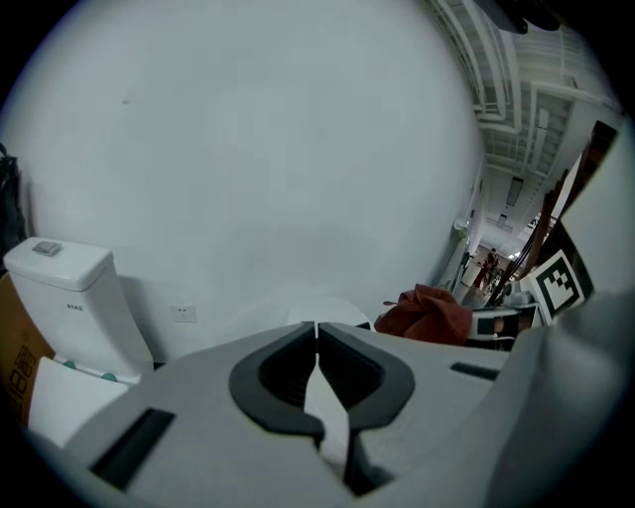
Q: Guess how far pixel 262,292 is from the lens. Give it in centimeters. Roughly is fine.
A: 51 centimeters.
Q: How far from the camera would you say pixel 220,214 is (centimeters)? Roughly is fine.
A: 35 centimeters.
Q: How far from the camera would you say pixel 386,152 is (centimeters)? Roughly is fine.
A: 50 centimeters.
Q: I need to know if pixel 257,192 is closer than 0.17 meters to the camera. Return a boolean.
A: False
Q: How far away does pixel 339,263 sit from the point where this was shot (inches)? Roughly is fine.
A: 25 inches.
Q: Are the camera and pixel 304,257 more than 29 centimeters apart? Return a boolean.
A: True
